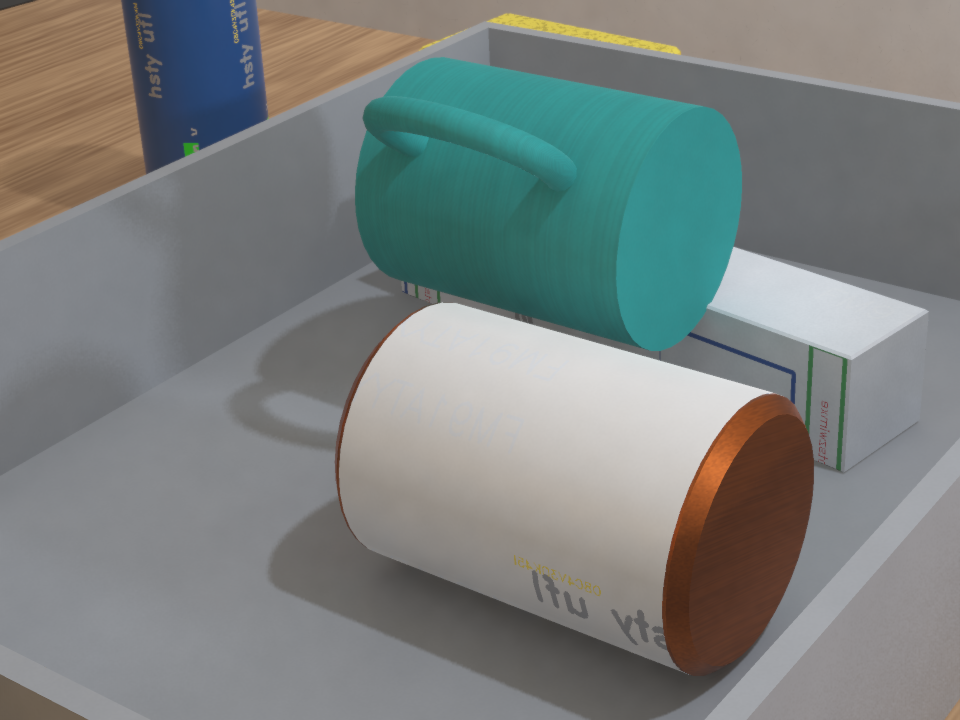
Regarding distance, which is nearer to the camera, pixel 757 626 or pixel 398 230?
pixel 757 626

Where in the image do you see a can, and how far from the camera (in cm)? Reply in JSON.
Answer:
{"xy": [578, 482], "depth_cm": 42.2}

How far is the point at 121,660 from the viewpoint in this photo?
46.4 cm

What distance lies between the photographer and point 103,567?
0.50m

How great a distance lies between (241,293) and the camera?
0.62 metres

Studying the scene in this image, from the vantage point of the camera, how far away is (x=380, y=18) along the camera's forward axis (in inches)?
47.82

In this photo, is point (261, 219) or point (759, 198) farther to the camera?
point (759, 198)

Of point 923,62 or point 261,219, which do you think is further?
point 923,62

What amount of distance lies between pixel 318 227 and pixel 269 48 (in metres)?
0.32

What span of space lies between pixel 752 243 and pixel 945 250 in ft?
0.26

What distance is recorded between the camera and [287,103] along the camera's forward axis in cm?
86.3

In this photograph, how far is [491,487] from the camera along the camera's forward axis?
43.5 centimetres

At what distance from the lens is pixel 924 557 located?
38.7cm

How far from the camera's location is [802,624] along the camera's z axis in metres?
0.35

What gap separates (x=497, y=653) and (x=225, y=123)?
0.31 m

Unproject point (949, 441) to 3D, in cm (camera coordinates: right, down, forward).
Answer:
(14.7, 2.6, 54.5)

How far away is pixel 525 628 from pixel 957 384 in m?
0.19

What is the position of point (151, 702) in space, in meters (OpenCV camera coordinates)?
(-0.085, 0.088, 0.448)
